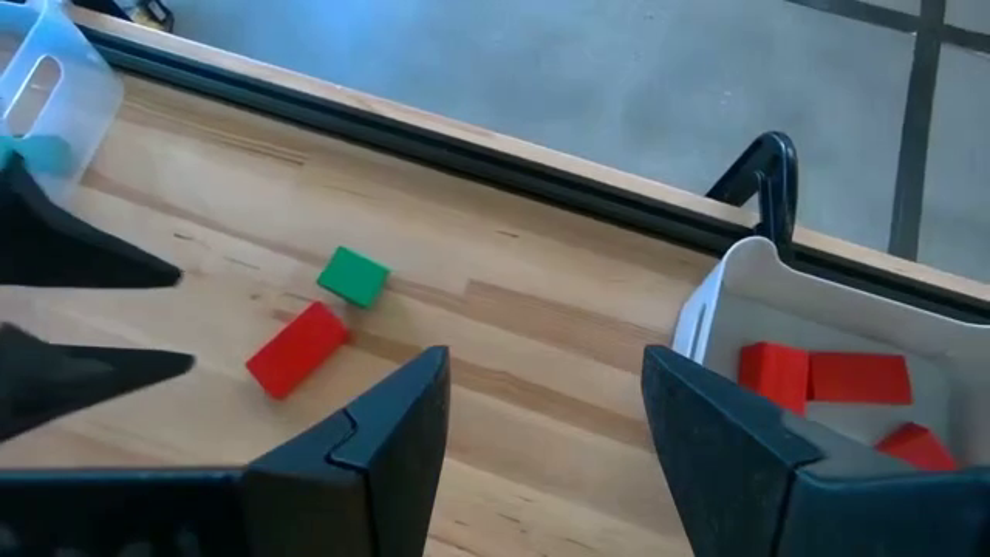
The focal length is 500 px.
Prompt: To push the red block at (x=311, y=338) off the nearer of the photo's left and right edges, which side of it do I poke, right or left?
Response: right

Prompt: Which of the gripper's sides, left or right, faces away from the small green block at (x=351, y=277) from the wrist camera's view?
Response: right

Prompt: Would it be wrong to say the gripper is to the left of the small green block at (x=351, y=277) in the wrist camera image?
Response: yes

